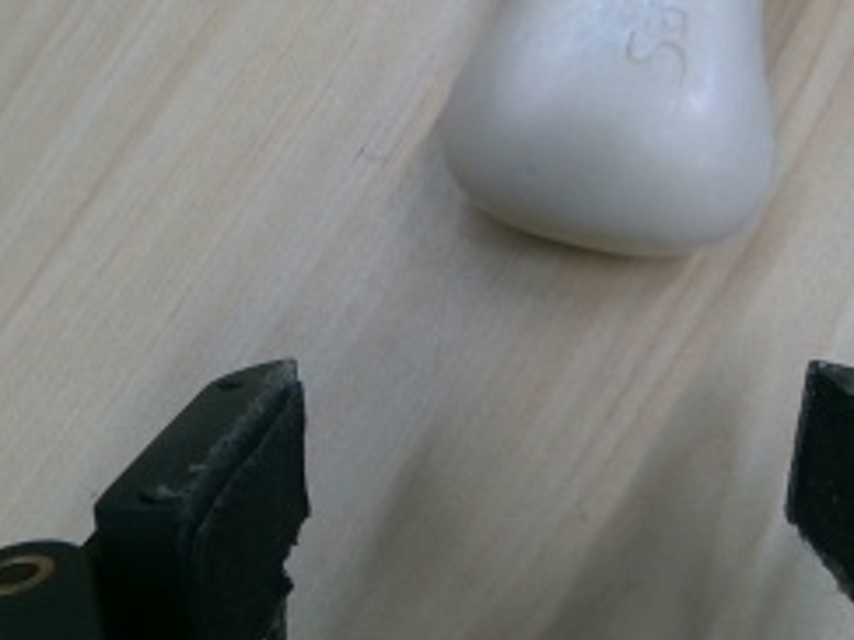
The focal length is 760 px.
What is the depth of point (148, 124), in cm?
14.9
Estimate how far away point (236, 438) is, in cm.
7.8
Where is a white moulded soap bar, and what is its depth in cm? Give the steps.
Position in the image: (610, 145)
Edge pixels: (449, 99), (768, 99)
Apparent size = 768 - 449 = 319 px
Actual size ≈ 4.9 cm
Depth = focal length × actual size / apparent size = 760 × 4.9 / 319 = 11.7 cm
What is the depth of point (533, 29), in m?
0.11
